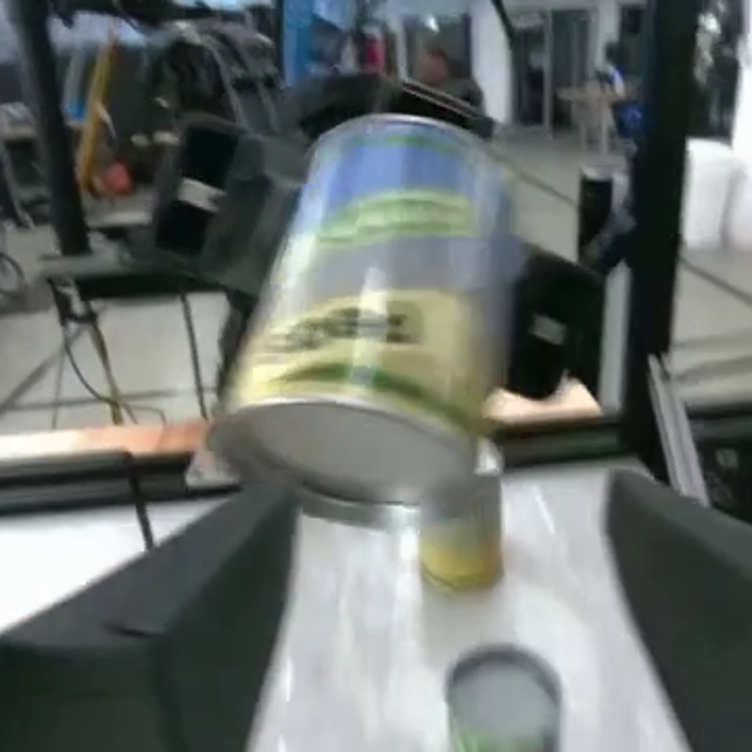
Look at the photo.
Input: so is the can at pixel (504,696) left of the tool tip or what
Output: No.
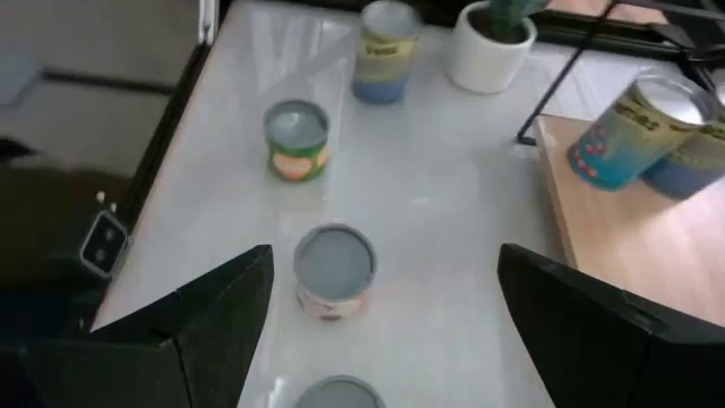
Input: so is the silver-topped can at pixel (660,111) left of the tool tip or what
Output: No.
